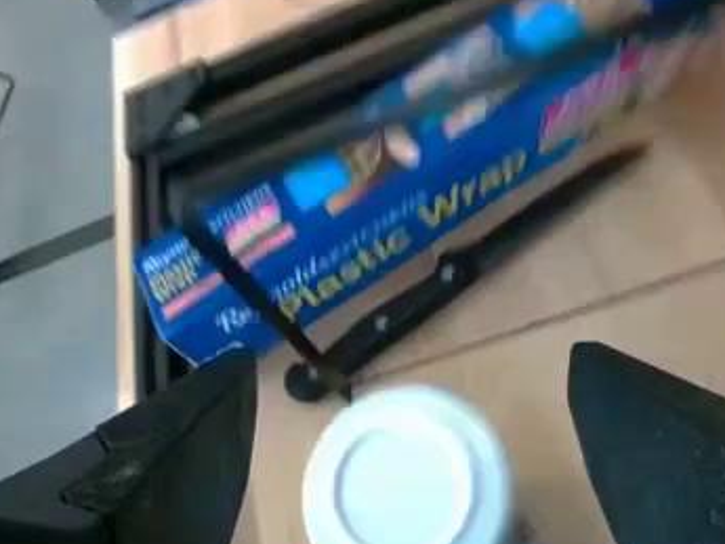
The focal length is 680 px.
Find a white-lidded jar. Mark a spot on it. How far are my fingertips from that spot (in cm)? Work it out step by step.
Where the fingertips would meet: at (418, 372), depth ≈ 11.0 cm
White-lidded jar: at (408, 467), depth ≈ 14.2 cm
Forward = object depth − fingertip depth = 14.2 − 11.0 = 3.2 cm
Right of the fingertips ≈ 0.1 cm
Down from the fingertips ≈ 2.6 cm
Straight-line distance = √(forward² + right² + down²) = √(3.2² + 0.1² + 2.6²) = 4.1 cm
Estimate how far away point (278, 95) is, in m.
0.429
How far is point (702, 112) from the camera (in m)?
0.338
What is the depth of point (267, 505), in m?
0.307
